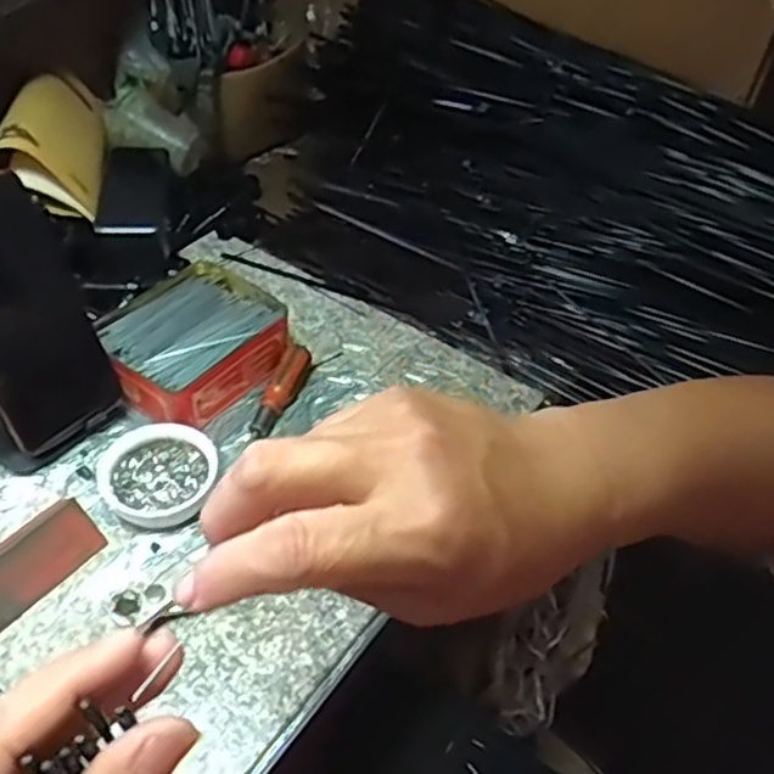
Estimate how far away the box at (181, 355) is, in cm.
56.6
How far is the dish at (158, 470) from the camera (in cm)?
48.8
